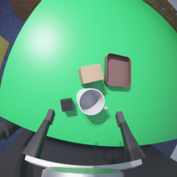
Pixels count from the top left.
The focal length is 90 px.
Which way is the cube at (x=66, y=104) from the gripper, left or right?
left
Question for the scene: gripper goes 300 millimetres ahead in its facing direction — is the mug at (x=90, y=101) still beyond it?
No
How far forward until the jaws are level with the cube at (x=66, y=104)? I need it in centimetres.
15.4
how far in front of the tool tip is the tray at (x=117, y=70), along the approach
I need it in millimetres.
295
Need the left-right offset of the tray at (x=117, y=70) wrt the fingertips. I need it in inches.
5.5 right
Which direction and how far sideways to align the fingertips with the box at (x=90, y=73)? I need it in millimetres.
13 right
